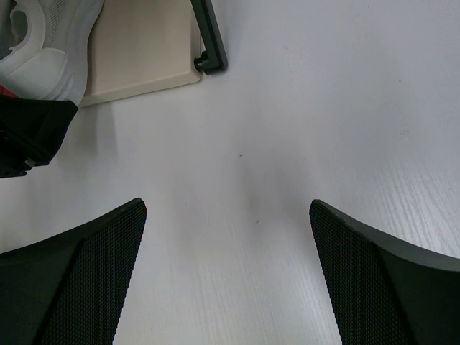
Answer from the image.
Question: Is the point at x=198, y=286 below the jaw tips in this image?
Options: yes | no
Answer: yes

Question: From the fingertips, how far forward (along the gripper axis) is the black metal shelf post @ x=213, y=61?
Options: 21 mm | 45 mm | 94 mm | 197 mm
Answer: 197 mm

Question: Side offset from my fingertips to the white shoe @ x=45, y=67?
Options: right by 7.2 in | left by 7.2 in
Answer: left by 7.2 in

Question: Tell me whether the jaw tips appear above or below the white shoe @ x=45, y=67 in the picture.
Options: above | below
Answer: below

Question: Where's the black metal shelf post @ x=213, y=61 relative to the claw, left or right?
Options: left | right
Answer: left

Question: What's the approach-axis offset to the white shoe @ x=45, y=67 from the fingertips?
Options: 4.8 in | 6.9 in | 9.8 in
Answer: 6.9 in

